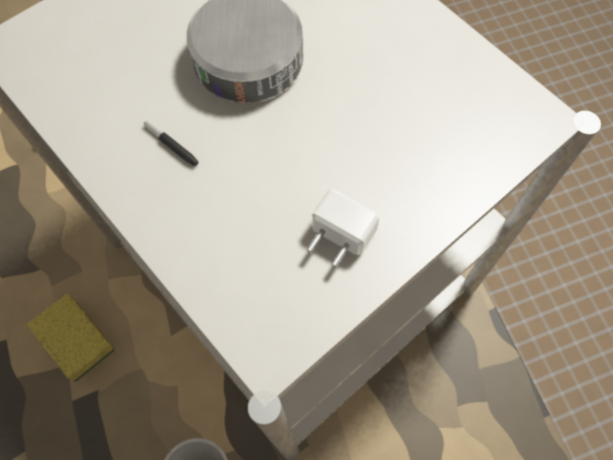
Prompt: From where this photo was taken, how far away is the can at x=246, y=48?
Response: approximately 17.4 in

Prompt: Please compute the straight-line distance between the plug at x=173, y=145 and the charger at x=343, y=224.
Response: approximately 5.5 in

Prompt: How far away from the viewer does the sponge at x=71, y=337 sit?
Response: approximately 30.8 in

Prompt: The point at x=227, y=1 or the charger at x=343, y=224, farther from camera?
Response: the point at x=227, y=1

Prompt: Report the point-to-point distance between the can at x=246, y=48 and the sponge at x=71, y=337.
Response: approximately 19.6 in

